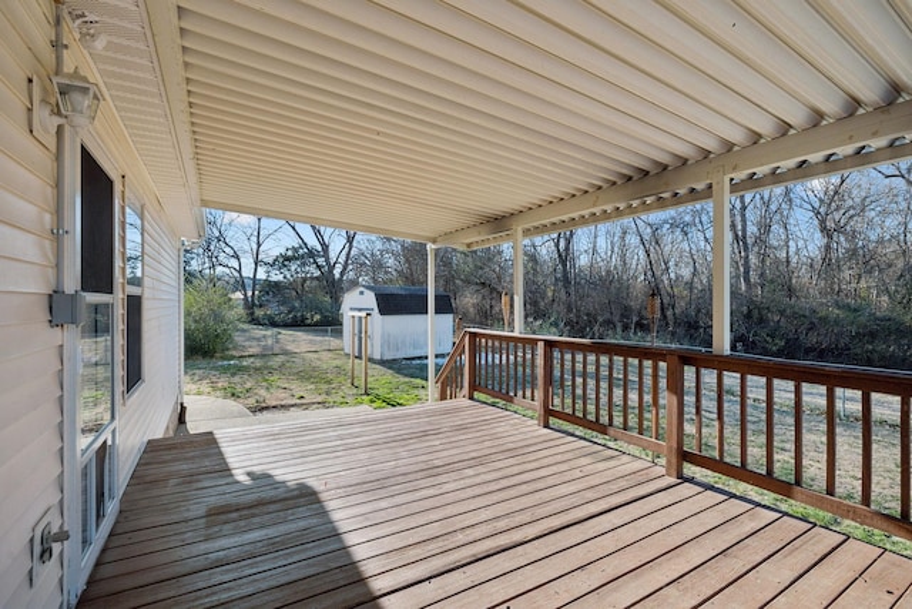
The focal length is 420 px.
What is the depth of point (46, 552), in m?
1.430
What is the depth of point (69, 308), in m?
1.588
